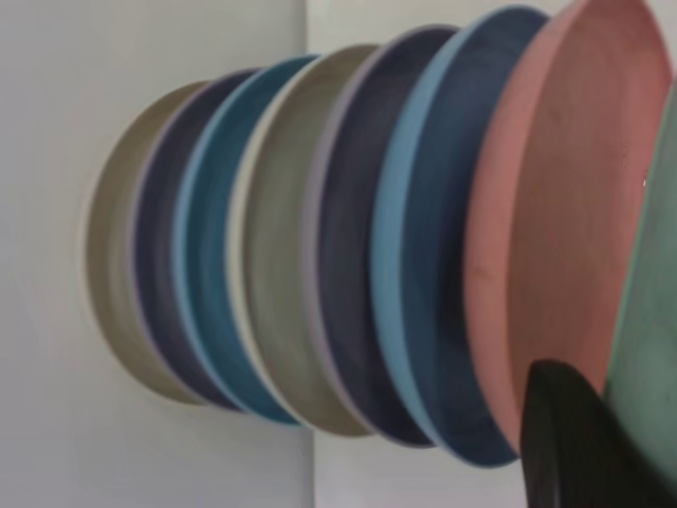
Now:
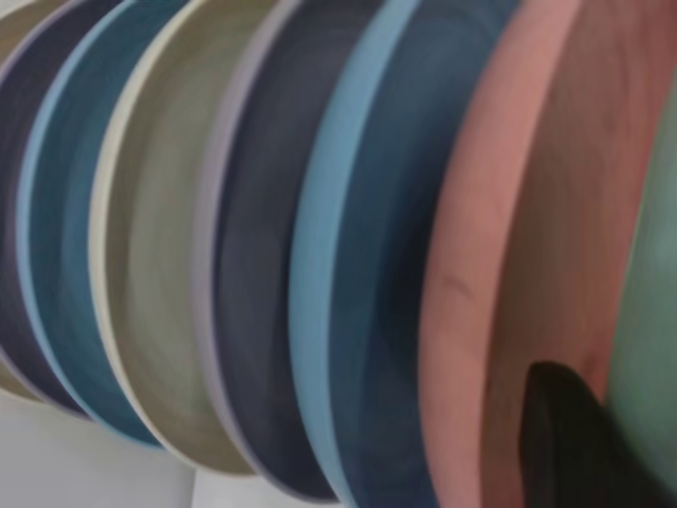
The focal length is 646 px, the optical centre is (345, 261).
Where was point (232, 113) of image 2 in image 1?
[317, 175]
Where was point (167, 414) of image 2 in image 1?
[297, 395]
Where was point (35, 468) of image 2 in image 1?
[191, 460]
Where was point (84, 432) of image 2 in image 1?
[224, 428]
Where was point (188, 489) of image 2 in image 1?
[310, 471]
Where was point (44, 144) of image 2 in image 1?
[186, 212]
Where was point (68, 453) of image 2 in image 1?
[214, 446]
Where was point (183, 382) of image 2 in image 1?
[304, 371]
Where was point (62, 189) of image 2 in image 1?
[201, 242]
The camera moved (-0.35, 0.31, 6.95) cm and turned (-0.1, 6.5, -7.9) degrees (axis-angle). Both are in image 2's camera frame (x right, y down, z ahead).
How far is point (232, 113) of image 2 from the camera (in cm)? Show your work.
In image 1: (317, 175)
Lens distortion: small
Without the rotation = (317, 175) rotated by (0.1, -6.5, 7.9) degrees = (255, 165)
Parallax in y = 165 − 113 = 52 px
Pixels from centre = 165 − 261 = -96 px
Depth = (focal length × move down − pixels from centre × move ahead) / parallax = (646 × 0.31 − (-96) × 6.95) / 52 = (200.26 − (-667.2)) / 52 = 867.46 / 52 = 16.7 cm
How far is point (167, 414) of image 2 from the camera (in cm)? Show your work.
In image 1: (297, 395)
Lens distortion: small
Without the rotation = (297, 395) rotated by (0.1, -6.5, 7.9) degrees = (204, 383)
Parallax in x = 204 − 167 = 37 px
Pixels from centre = 204 − 345 = -141 px
Depth = (focal length × move right − pixels from centre × move ahead) / parallax = (646 × (-0.35) − (-141) × 6.95) / 37 = (-226.1 − (-979.95)) / 37 = 753.85 / 37 = 20.4 cm
